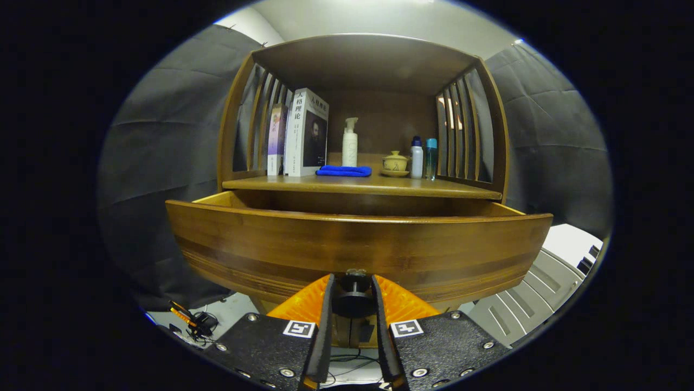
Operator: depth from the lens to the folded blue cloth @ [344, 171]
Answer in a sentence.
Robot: The camera is 18.3 inches from the folded blue cloth @ [344, 171].
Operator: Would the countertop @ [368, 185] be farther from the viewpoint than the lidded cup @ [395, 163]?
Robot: No
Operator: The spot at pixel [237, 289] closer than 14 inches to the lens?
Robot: Yes
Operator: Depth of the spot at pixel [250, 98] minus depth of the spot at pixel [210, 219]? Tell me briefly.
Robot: Around 21.1 inches, I think.
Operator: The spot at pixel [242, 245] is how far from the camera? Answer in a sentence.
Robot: I'd estimate 5.9 inches.
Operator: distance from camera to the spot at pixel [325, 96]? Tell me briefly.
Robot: Roughly 22.0 inches from the viewpoint.
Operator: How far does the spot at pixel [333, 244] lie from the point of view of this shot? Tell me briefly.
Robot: Approximately 5.6 inches.
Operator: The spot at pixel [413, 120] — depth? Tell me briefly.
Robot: Approximately 22.1 inches.
